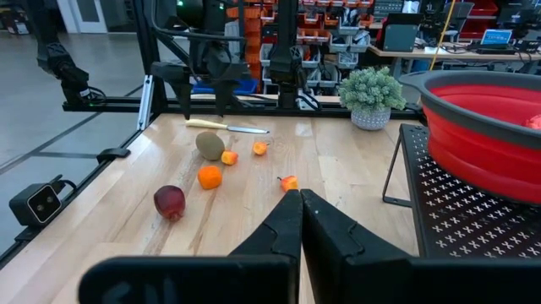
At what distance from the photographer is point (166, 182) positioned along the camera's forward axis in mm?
489

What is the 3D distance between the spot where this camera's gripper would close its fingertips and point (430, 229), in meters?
0.163

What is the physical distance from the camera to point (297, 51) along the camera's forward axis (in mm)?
693

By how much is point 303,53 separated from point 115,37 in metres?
4.812

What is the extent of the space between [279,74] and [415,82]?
1.494 ft

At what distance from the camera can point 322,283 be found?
74 millimetres

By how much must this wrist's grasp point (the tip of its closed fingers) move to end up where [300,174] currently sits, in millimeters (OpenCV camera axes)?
(44, 22, 411)

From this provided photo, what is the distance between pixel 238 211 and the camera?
427 mm

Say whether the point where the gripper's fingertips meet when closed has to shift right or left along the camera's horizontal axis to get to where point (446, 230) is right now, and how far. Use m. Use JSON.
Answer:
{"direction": "right", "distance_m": 0.128}

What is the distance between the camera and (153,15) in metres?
0.393

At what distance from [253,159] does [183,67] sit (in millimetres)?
220

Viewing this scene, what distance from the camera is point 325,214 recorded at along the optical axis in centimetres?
8.0

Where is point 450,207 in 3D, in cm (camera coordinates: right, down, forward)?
(15.8, 4.8, 23.9)

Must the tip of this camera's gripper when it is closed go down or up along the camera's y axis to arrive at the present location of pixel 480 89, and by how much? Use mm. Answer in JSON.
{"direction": "up", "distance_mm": 97}

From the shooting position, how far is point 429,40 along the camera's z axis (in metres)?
2.395

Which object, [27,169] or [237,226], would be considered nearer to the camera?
[237,226]

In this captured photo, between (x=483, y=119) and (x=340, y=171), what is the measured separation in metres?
0.334

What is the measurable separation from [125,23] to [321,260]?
6486mm

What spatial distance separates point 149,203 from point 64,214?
0.122 meters

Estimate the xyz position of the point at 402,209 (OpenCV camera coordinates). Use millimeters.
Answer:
(212, 91, 440)

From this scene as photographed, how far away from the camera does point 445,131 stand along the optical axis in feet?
0.817

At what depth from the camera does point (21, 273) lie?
0.327m

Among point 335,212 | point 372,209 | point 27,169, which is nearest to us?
point 335,212

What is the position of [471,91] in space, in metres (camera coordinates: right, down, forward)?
(0.246, -0.076, 0.334)

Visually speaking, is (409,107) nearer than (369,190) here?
No

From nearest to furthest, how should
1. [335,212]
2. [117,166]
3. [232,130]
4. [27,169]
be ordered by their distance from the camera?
1. [335,212]
2. [117,166]
3. [232,130]
4. [27,169]

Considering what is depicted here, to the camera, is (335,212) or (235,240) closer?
(335,212)
